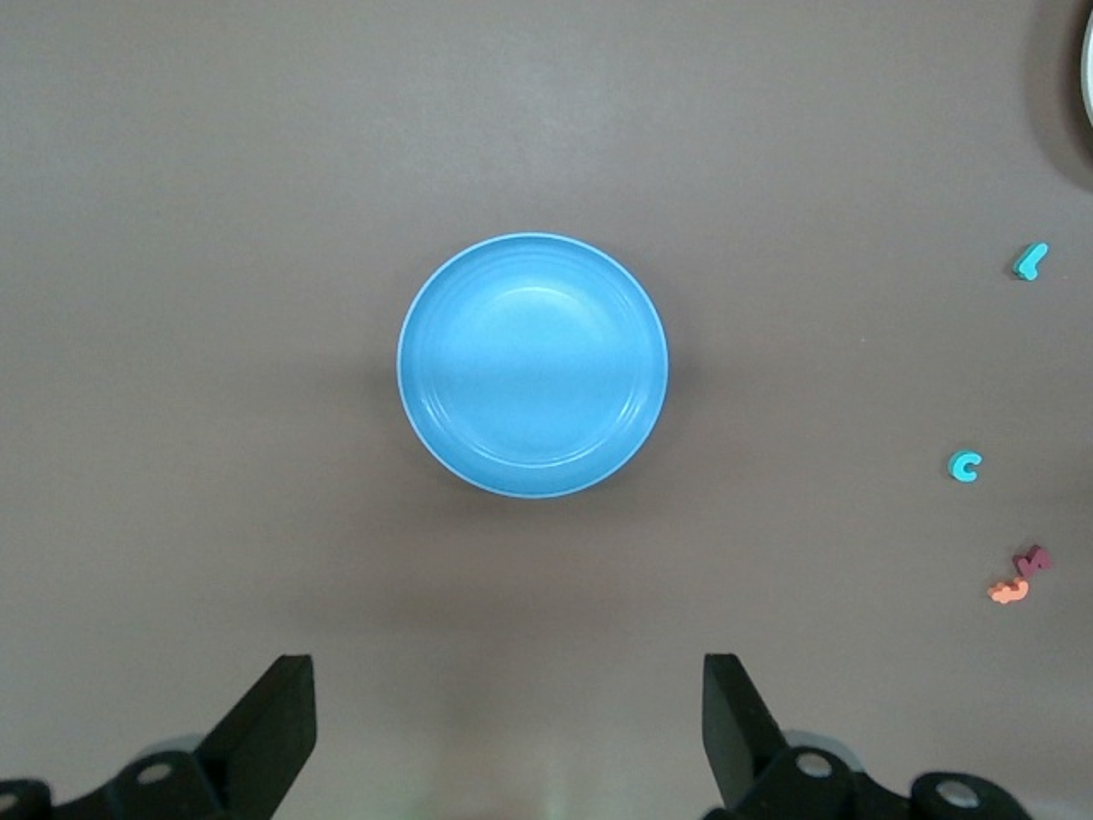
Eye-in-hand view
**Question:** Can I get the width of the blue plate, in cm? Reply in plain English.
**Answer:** 19.6 cm wide.

